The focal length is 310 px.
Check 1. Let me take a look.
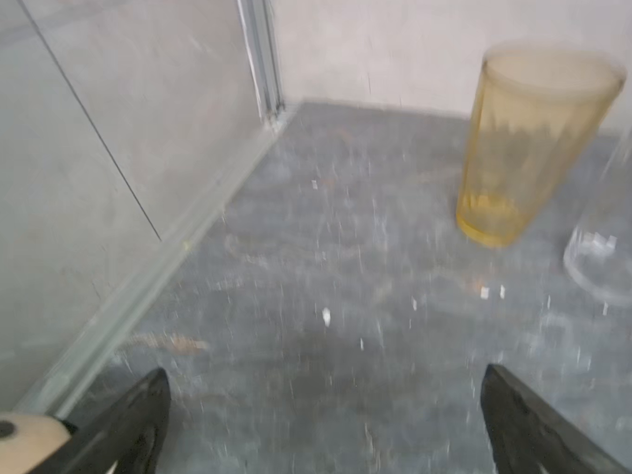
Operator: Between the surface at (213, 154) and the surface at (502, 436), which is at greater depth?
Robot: the surface at (213, 154)
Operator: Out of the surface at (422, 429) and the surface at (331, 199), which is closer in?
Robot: the surface at (422, 429)
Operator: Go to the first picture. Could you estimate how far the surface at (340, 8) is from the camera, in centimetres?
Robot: about 40.7 cm
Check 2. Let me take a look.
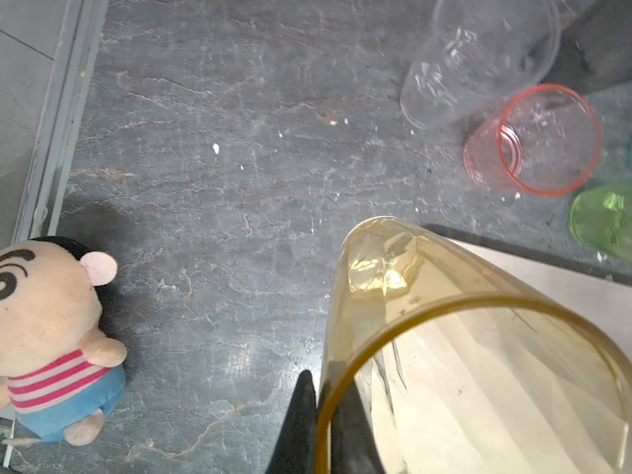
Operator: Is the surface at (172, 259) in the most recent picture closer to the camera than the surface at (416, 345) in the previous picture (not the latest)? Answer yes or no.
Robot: no
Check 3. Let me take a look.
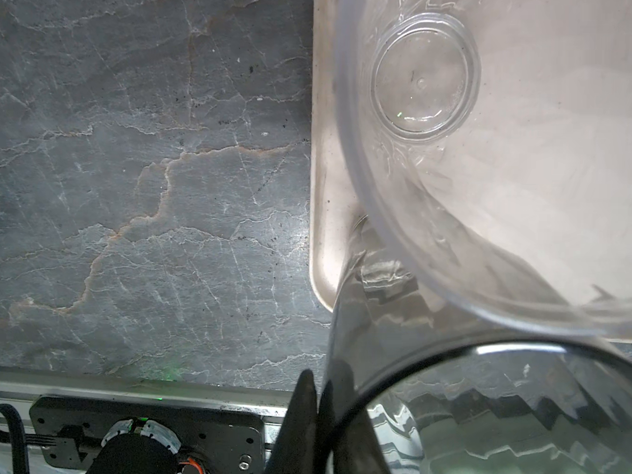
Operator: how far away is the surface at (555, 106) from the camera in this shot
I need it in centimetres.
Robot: about 16.3 cm
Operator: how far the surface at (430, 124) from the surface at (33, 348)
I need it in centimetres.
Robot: about 34.0 cm
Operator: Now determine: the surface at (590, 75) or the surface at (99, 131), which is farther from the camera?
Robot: the surface at (99, 131)
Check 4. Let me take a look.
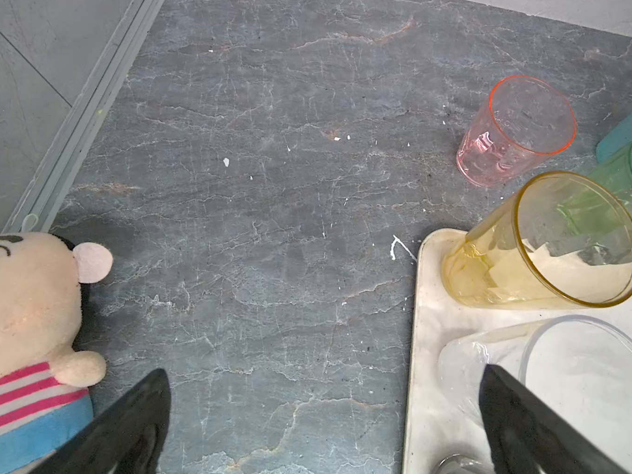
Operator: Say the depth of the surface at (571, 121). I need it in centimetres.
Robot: about 28.0 cm
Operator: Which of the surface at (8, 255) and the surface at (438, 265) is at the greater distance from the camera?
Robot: the surface at (438, 265)
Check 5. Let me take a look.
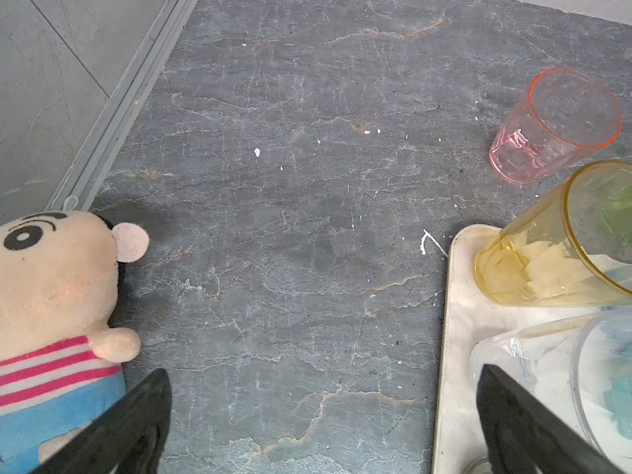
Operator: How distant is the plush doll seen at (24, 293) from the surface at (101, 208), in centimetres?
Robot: about 12.9 cm
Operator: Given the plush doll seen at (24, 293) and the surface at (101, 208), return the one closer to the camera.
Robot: the plush doll seen at (24, 293)
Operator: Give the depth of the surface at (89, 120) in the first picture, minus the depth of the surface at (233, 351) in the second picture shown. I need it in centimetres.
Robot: -8.0 cm
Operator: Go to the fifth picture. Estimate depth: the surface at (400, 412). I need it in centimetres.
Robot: about 27.8 cm
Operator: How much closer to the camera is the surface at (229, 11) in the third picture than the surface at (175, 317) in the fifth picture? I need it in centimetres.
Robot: 13.5 cm
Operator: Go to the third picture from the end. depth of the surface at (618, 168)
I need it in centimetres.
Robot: about 17.2 cm
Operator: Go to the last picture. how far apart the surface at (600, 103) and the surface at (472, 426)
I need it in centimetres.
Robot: about 30.3 cm
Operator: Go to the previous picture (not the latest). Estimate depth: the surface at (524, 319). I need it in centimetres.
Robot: about 31.3 cm
